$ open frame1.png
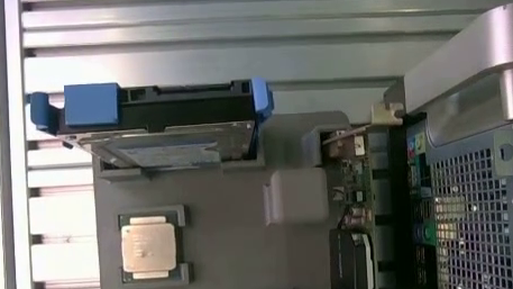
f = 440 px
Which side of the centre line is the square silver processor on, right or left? left
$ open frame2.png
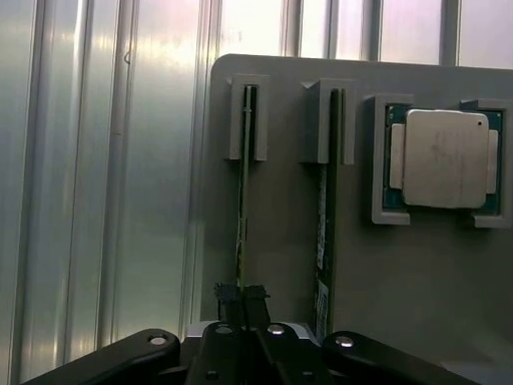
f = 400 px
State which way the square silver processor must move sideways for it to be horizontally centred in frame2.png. left
